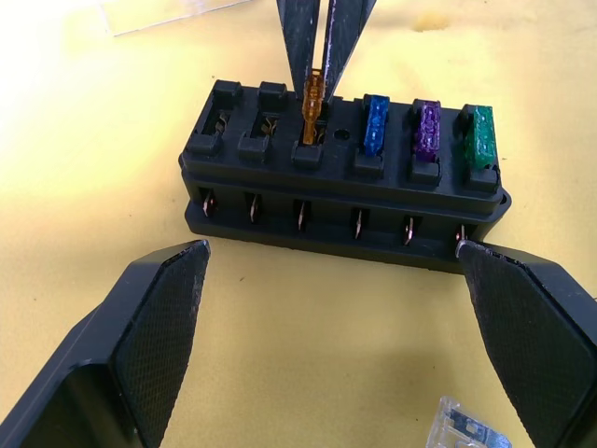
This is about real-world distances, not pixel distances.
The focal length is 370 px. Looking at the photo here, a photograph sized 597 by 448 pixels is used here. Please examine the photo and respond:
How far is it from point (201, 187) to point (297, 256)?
0.038 m

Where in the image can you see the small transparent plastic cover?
(167, 12)

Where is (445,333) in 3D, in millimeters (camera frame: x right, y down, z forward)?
(42, 32, 107)

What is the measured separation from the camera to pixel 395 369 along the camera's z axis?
0.336 ft

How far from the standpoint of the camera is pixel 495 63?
0.179 meters

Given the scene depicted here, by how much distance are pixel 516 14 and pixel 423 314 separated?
18.7 centimetres

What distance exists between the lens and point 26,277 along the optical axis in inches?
4.71

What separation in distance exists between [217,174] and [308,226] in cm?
3.3

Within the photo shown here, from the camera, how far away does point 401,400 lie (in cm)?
9.8

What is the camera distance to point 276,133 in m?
0.115

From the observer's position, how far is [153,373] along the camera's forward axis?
6.8cm

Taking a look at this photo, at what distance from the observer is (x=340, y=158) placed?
10.9 centimetres

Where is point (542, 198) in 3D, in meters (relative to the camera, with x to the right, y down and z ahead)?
(0.087, -0.009, 0.132)

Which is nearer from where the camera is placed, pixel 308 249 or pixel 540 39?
pixel 308 249

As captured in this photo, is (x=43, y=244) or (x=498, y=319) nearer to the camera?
(x=498, y=319)

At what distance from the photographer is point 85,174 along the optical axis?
14.4 cm

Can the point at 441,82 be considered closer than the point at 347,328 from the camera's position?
No

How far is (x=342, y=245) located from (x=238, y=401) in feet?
0.176
